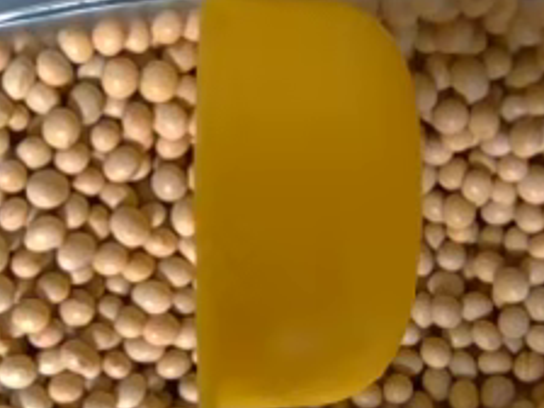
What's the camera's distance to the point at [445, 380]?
0.161m
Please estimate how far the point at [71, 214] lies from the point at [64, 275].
0.012m
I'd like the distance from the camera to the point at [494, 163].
0.152m
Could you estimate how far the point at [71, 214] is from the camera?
0.143m
